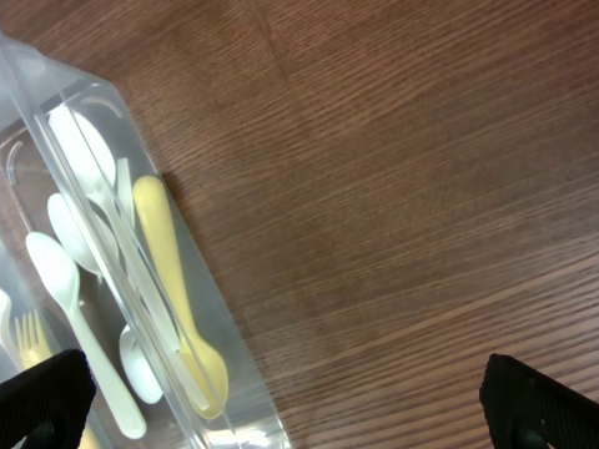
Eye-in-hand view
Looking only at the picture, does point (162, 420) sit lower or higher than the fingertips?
lower
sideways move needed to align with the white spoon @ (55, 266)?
0.154 m left
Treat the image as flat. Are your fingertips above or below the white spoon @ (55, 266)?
below
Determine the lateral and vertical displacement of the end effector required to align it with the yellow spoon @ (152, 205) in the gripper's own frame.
0.083 m left and 0.022 m down
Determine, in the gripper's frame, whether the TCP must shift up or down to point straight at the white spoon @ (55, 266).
down
